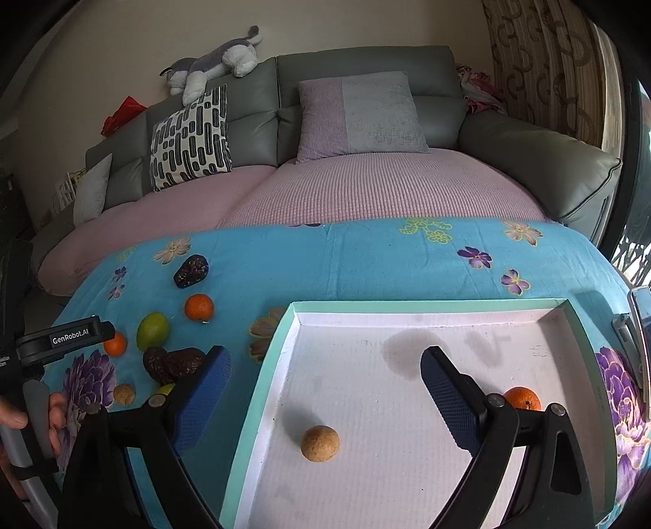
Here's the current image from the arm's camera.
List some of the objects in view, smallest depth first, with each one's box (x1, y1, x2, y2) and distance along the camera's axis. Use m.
round brown longan: [300, 425, 340, 462]; 0.134 m
white cardboard tray: [220, 299, 616, 529]; 0.197 m
green lime: [136, 312, 170, 352]; 0.234 m
dark dried date: [173, 254, 209, 289]; 0.307 m
gray throw pillow: [297, 72, 428, 163]; 0.617 m
black and white pillow: [150, 85, 232, 191]; 0.729 m
gray throw pillow: [104, 157, 146, 210]; 0.966 m

